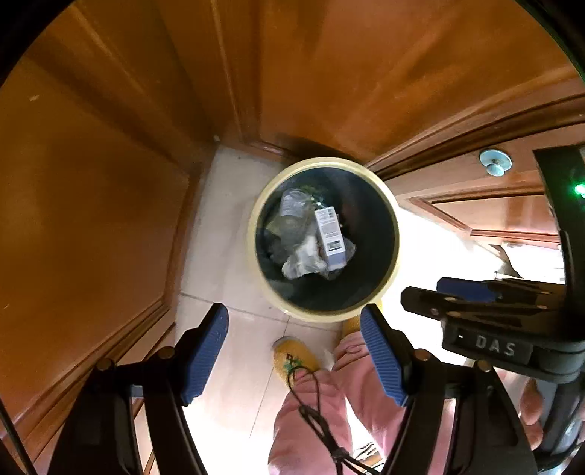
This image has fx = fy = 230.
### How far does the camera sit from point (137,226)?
23.6cm

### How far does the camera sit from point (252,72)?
19.1cm

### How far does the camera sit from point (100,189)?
14.7cm

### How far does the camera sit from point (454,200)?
36.3cm

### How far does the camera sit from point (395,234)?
34.8cm

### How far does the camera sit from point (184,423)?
4.7cm

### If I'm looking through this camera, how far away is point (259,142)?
40.0cm

